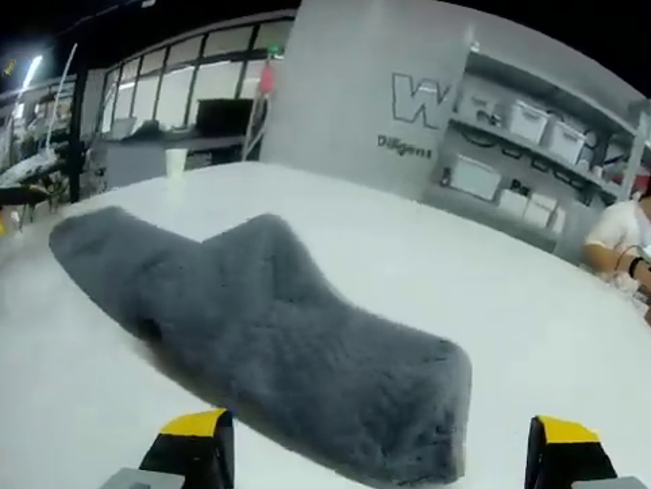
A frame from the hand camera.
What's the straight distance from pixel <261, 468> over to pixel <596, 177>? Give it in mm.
2415 millimeters
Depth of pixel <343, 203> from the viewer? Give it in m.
0.75 meters
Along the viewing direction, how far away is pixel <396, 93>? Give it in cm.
236 centimeters
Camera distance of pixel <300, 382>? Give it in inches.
7 inches
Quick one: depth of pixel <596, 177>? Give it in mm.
1345 millimeters
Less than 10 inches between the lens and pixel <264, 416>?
Yes
